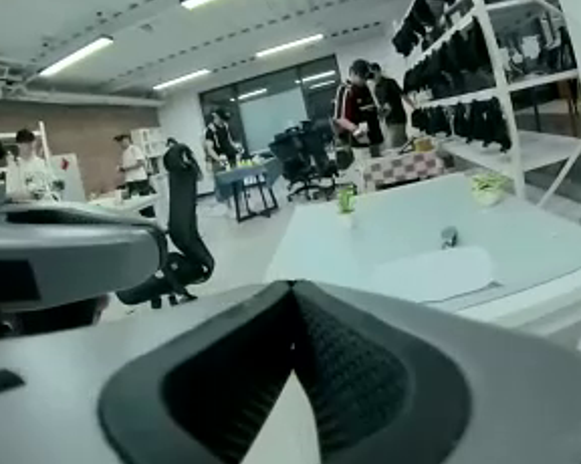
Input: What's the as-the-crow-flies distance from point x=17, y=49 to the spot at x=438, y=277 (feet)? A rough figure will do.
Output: Roughly 15 ft.
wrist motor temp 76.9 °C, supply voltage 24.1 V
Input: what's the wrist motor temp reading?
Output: The wrist motor temp is 76.9 °C.
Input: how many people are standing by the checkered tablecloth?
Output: Two people are standing there.
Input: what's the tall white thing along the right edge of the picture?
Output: It's a shelving rack with rows of dark items on it.
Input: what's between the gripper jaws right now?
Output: A white, pointed object
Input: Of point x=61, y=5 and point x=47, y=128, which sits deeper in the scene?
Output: Point x=47, y=128.
